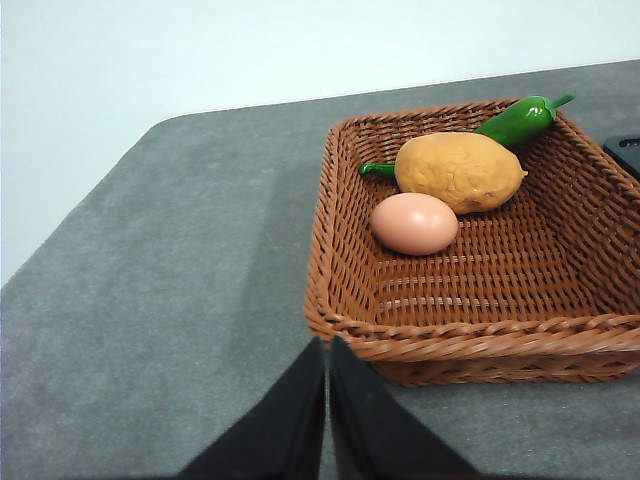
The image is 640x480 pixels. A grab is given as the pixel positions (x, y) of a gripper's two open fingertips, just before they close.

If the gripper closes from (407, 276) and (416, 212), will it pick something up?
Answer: Yes

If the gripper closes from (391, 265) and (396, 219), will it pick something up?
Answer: Yes

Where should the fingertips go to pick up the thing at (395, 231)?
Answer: [[368, 229], [464, 246]]

